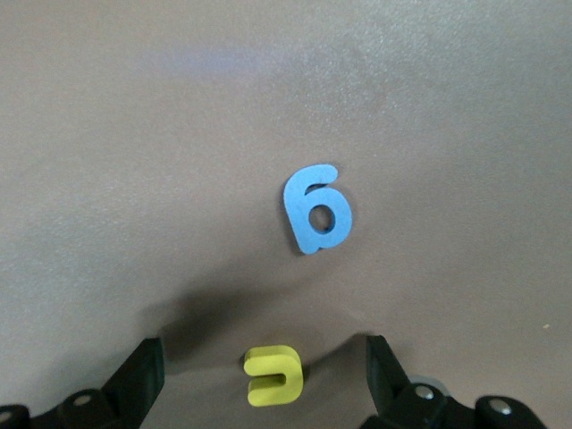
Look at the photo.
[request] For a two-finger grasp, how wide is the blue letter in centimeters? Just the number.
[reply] 2.2
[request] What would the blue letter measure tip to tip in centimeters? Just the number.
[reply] 3.3
